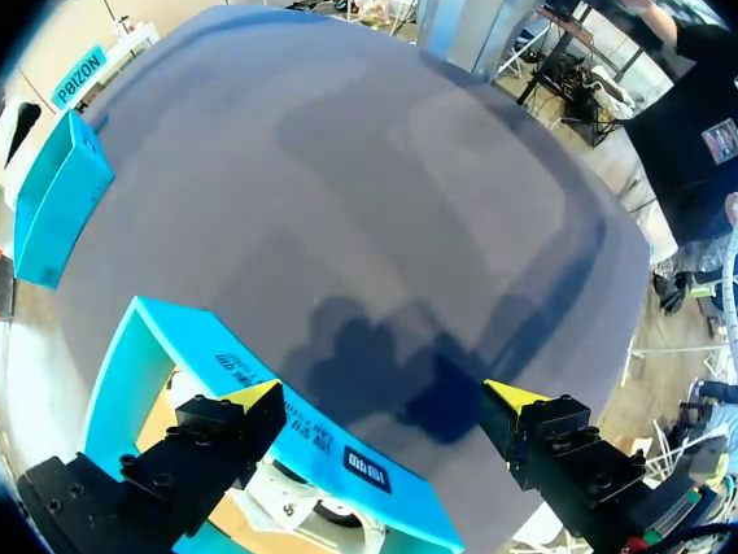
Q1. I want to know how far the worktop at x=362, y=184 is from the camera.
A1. ~36.0 cm.

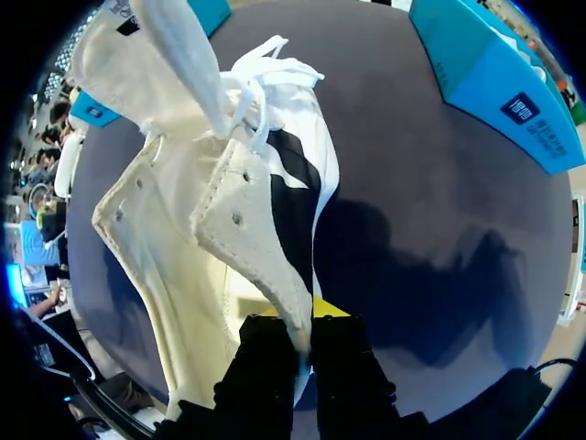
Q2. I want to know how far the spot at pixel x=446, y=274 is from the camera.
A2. ~16.1 cm.

